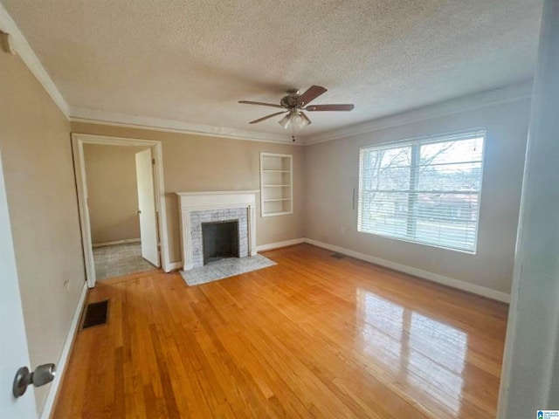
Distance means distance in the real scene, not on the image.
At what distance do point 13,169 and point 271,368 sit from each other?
2.13 m

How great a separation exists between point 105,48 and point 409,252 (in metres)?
4.21

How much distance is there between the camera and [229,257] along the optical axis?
4.55 meters

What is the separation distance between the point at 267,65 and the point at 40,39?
159cm

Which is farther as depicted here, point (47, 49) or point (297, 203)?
point (297, 203)

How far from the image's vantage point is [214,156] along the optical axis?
13.9 feet

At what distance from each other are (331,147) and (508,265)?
3.19 meters

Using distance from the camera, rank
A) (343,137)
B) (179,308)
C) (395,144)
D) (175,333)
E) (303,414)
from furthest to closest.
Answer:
(343,137) > (395,144) > (179,308) > (175,333) > (303,414)

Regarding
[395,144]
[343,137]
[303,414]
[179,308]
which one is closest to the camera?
[303,414]

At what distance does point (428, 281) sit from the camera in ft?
11.1

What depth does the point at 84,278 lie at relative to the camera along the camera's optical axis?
10.5 ft

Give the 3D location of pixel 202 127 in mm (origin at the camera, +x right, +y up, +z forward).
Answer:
(-1303, 1391, 4047)

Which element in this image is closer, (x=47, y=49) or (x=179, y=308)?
(x=47, y=49)

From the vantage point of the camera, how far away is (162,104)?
301cm

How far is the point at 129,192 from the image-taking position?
5969 mm

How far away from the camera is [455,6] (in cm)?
141

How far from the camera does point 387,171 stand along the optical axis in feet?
12.9

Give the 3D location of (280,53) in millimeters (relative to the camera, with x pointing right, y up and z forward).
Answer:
(10, 1212, 1866)

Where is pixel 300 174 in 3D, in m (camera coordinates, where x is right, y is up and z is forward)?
(0.46, 0.80, 5.43)

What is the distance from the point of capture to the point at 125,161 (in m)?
5.86

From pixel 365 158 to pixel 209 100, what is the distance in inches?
108

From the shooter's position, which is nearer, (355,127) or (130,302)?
(130,302)

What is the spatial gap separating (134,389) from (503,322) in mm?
3336
